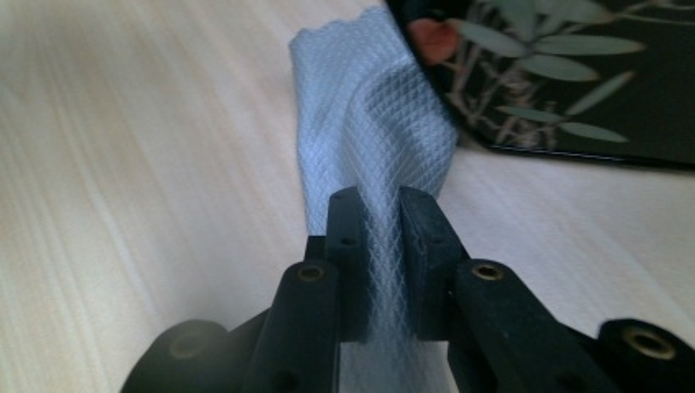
> Which of these is closer to the viewer: the surface at column 505, row 290 or the tray located at column 574, row 90? Tell me briefly.
The surface at column 505, row 290 is in front.
> Distance from camera to the cloth located at column 369, row 140: does it exceed 18 cm? (Y/N)
N
> Compute the norm of the vector from the surface at column 109, row 35 to the cloth located at column 369, row 140. In centimetres, please. Tell me briefly.
~15.8 cm
> In this picture, how far from the camera is the surface at column 109, row 35 in centimetres? Tell me briefly.
Looks like 17.2 cm.
> Is the surface at column 643, row 307 farther from the camera than the surface at column 643, row 325, or is it the other way around? Tell me briefly.
The surface at column 643, row 307 sits farther back.
> Depth reading at the surface at column 238, row 49 in centimetres? Tell me briefly.
It's 15.9 cm away.
> Could you estimate how far the surface at column 456, row 218 is from the camera in centimetres? Tell me briefly.
I'd estimate 12.6 cm.
